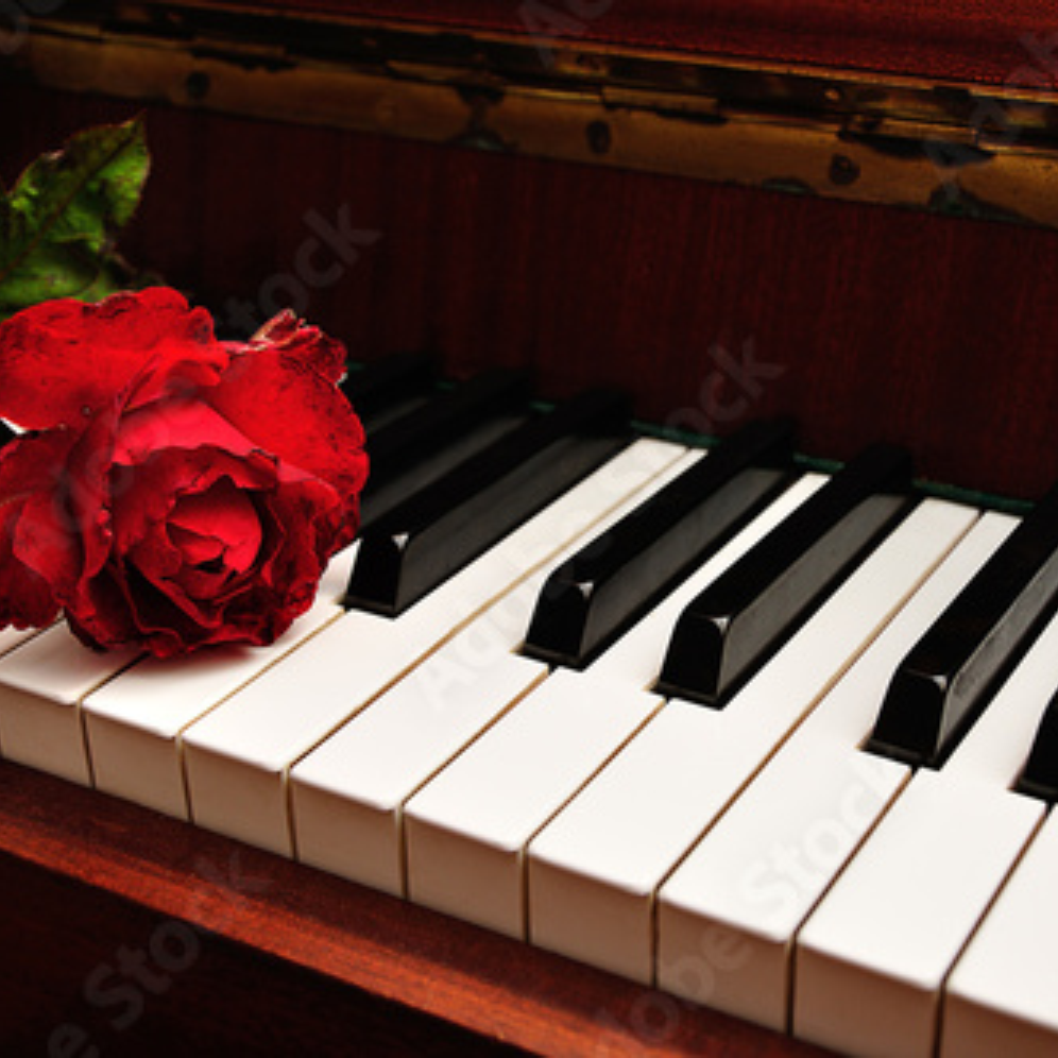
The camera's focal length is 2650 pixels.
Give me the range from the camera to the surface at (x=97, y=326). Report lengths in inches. About 20.6 in from the camera.
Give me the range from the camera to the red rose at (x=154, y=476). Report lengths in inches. About 20.4 in from the camera.
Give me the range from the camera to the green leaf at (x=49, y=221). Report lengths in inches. About 23.9 in from the camera.
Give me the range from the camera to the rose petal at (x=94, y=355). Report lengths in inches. About 20.6 in from the camera.
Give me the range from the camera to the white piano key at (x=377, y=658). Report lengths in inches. About 20.9 in from the camera.
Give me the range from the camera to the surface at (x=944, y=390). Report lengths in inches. About 23.5 in from the camera.
